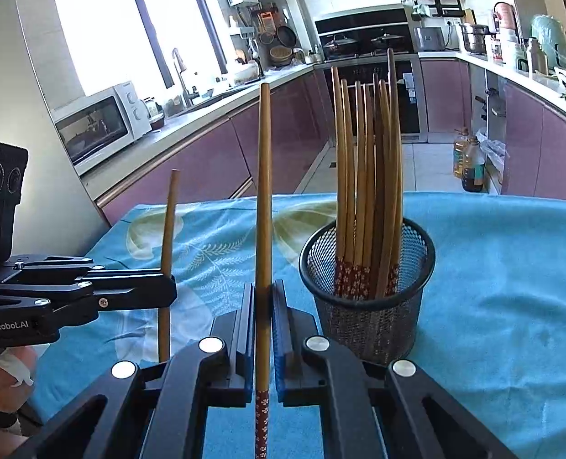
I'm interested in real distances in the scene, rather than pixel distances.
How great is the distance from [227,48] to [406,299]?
2550 mm

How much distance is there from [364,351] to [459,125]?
8.085 ft

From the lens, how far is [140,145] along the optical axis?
860 millimetres

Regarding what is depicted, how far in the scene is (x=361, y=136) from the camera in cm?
18.5

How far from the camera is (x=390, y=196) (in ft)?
0.594

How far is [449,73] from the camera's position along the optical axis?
5.482 ft

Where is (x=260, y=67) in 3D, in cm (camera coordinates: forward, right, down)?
(207.9, -16.8, -136.7)

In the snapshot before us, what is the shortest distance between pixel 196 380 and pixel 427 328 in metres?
0.212

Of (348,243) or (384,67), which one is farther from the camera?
(384,67)

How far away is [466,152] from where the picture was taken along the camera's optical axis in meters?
1.419

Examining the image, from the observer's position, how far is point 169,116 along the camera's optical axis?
4.680ft

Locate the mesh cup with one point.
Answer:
(368, 294)

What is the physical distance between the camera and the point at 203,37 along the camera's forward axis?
191.0 centimetres

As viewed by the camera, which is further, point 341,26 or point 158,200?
point 341,26

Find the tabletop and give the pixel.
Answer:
(509, 271)

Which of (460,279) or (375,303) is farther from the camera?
(460,279)

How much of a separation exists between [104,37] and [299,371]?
1877 millimetres

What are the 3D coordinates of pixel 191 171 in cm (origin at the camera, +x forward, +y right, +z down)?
(98.6, -33.6, -21.7)

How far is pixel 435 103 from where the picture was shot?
189.4 centimetres
